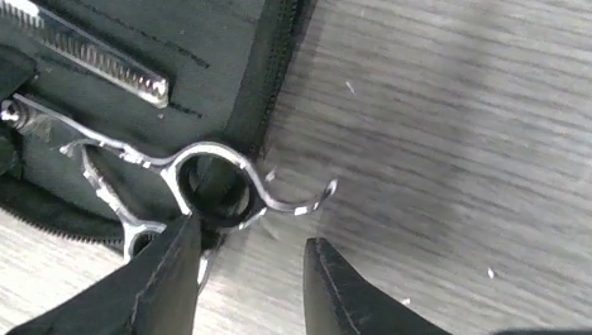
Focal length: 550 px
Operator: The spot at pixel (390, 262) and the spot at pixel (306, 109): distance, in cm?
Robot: 5
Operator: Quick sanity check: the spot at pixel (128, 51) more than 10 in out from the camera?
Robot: Nope
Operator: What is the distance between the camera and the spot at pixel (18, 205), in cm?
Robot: 18
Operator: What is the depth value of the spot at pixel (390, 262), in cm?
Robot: 15
